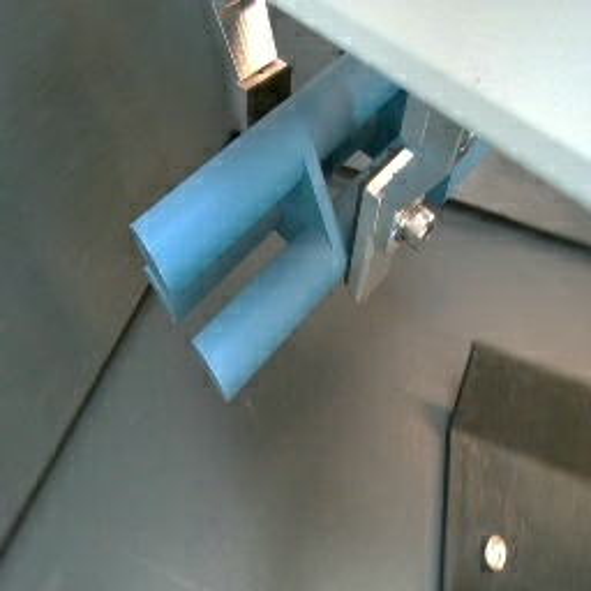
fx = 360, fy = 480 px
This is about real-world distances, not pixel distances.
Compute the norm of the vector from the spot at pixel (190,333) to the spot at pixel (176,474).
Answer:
2.7in
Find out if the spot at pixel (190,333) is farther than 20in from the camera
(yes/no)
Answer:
no
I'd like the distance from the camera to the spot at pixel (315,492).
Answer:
7.8in
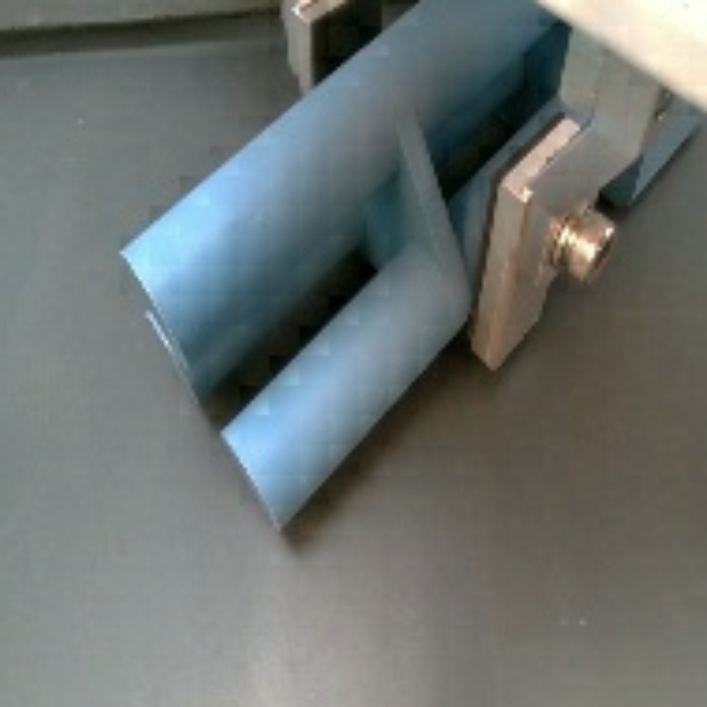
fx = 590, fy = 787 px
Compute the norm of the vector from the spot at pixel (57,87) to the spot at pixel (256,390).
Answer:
5.0in
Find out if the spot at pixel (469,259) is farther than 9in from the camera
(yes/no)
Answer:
no
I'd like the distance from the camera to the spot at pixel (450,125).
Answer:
5.2in
